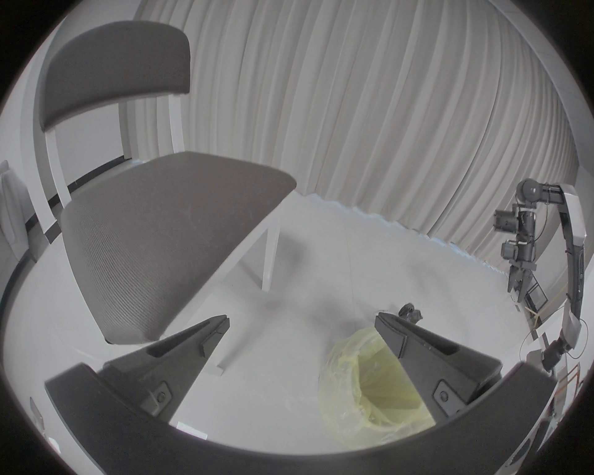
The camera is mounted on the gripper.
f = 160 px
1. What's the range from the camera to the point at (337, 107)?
roughly 90.7 cm
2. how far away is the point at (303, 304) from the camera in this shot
roughly 62.2 cm
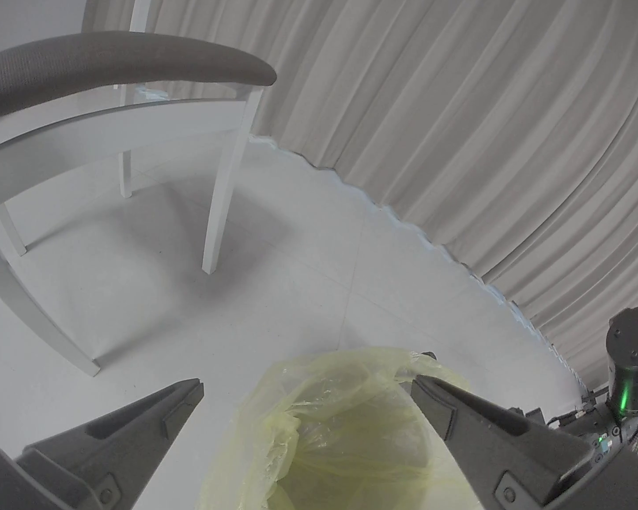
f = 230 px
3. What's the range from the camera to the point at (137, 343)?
roughly 33.6 cm
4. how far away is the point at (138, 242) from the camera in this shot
roughly 46.9 cm
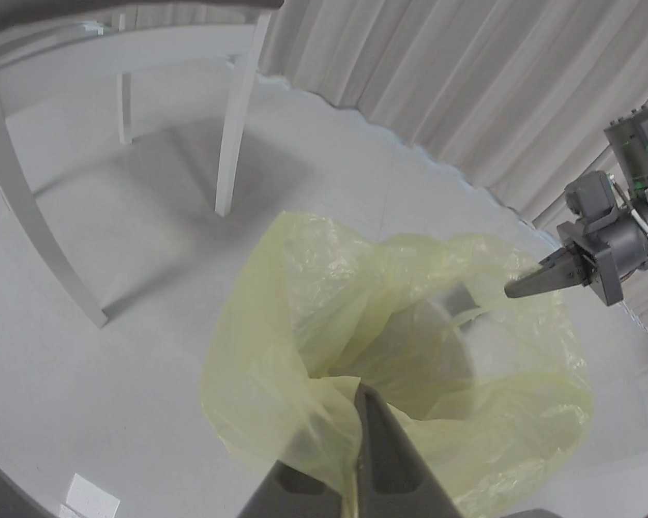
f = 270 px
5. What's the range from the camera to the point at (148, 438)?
roughly 30.3 cm
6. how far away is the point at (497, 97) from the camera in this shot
roughly 92.3 cm
